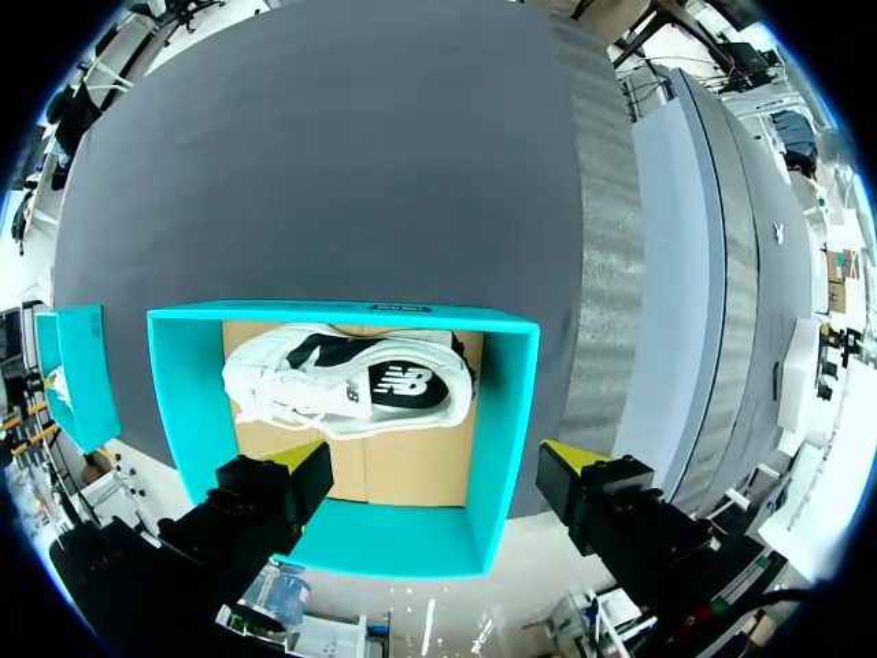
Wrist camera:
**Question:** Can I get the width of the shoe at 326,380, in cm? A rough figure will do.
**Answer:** 10 centimeters

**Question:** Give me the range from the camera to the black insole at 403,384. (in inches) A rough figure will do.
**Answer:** 11 inches

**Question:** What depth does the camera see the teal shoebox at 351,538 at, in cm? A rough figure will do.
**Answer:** 30 centimeters

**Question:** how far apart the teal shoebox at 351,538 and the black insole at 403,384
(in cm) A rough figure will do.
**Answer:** 23 centimeters

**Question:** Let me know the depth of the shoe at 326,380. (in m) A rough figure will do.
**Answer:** 0.25 meters

